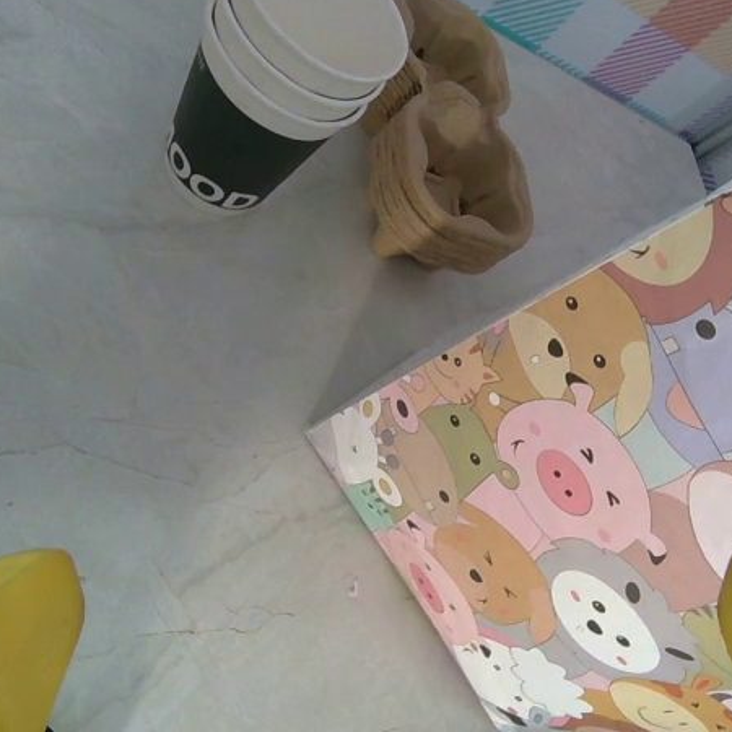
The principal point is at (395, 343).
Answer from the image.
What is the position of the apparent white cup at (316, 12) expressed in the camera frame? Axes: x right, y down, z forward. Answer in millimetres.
(-35, -145, 278)
